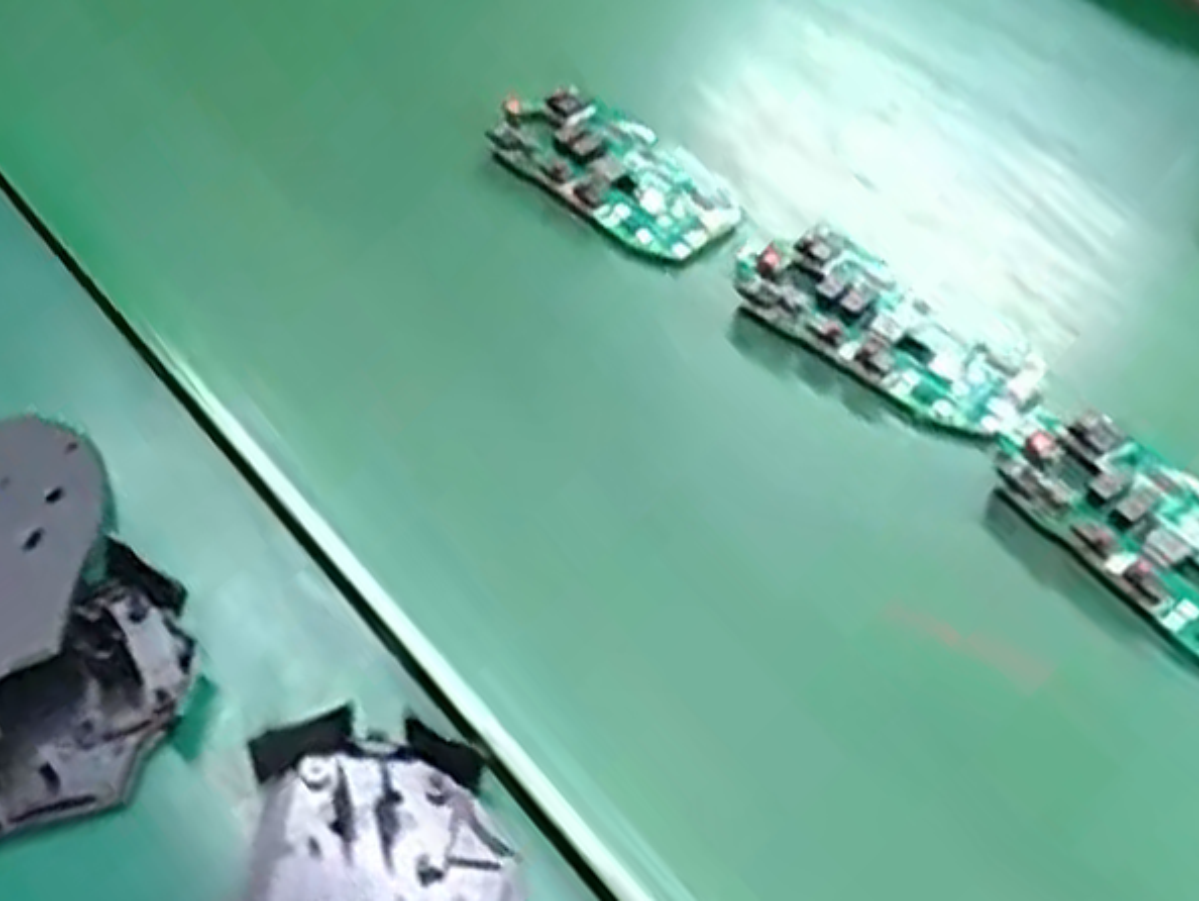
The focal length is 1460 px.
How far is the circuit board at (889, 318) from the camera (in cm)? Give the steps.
Opposite edges: (745, 250), (1022, 421)
Actual span ≈ 9.9 cm
Span in pixels = √((1022 − 745)² + (421 − 250)²) = 326 px
Depth = focal length × actual span ÷ span in pixels = 1460 × 9.9 ÷ 326 = 44.3 cm
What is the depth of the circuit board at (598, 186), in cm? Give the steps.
Opposite edges: (506, 99), (718, 241)
Actual span ≈ 8.8 cm
Span in pixels = √((718 − 506)² + (241 − 99)²) = 255 px
Depth = focal length × actual span ÷ span in pixels = 1460 × 8.8 ÷ 255 = 50.4 cm
